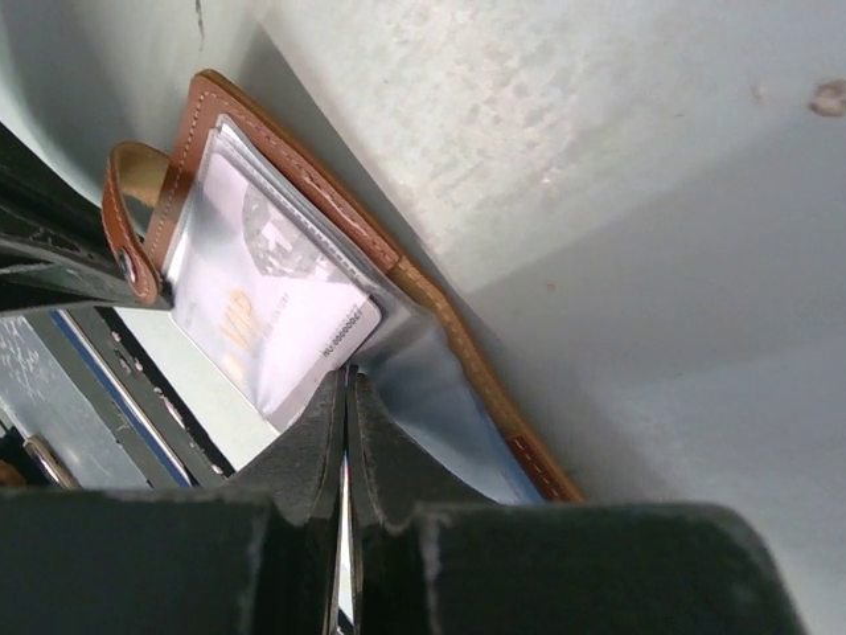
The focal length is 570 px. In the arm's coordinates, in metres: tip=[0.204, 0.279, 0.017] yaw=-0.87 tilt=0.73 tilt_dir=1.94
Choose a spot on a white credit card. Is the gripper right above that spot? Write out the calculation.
White credit card: pixel (274, 314)
Going straight down, the gripper lands at: (362, 368)
Gap right in the image ≈ -0.020 m
Gap up in the image ≈ 0.015 m
Image right, in the arm's axes = (cos(yaw), sin(yaw)) = (cos(-0.87), sin(-0.87)) = (0.645, -0.764)
Image up, in the arm's axes = (-sin(yaw), cos(yaw)) = (0.764, 0.645)
Move = gap right * image right + gap up * image up = -0.020 * (0.645, -0.764) + 0.015 * (0.764, 0.645) = (-0.001, 0.025) m
New position = tip + move = (0.204, 0.279) + (-0.001, 0.025) = (0.203, 0.304) m
Distance to move = sqrt((-0.001)^2 + 0.025^2) = 0.025 m
Lined up (within 0.02 m)? 0.025 >= 0.02, so no
